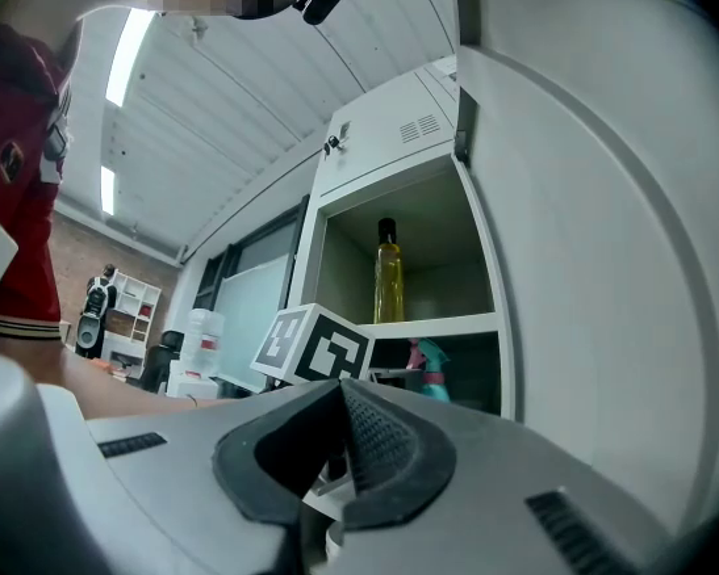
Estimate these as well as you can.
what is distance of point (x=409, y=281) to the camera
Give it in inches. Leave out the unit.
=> 25.1
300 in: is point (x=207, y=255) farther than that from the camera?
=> no
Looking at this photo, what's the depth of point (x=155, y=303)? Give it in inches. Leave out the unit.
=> 110.5
